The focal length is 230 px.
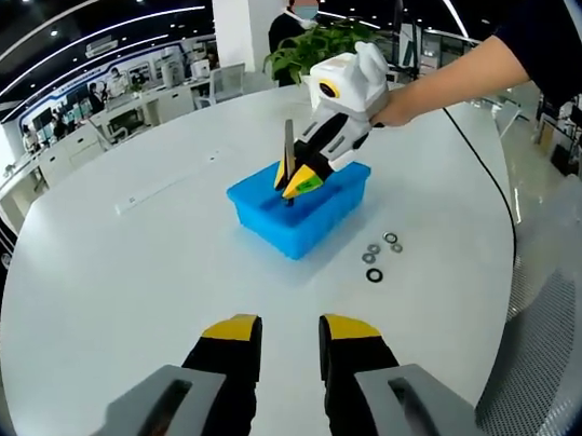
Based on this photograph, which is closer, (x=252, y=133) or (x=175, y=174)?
(x=175, y=174)

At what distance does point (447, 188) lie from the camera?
346 mm

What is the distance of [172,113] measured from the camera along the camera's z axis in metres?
2.16

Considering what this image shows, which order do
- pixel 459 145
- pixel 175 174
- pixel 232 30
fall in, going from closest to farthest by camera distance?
1. pixel 175 174
2. pixel 459 145
3. pixel 232 30

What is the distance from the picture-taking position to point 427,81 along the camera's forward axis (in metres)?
0.21

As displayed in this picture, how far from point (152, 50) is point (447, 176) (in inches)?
254.16

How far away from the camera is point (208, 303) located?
21.8cm

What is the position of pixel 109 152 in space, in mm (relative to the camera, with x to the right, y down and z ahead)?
(-724, -258, 670)

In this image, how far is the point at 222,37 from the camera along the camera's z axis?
8.613ft

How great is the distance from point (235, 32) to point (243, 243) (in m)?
3.52

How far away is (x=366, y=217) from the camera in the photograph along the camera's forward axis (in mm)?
305

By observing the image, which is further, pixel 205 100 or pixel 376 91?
pixel 205 100

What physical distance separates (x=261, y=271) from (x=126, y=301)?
17.8 centimetres

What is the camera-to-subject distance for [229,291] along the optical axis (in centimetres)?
23.0

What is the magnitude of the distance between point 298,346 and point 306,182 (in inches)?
6.82

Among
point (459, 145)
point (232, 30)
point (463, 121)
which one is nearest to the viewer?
point (459, 145)

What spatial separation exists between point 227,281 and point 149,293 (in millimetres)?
102

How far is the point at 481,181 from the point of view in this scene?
35.6 centimetres

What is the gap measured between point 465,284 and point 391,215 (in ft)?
0.48

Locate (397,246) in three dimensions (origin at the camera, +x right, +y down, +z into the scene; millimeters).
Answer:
(133, 36, 261)

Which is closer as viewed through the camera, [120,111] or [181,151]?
[181,151]

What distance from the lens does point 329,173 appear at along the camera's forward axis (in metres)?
0.26

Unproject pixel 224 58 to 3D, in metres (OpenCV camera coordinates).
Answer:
(-1.070, -2.556, 2.900)
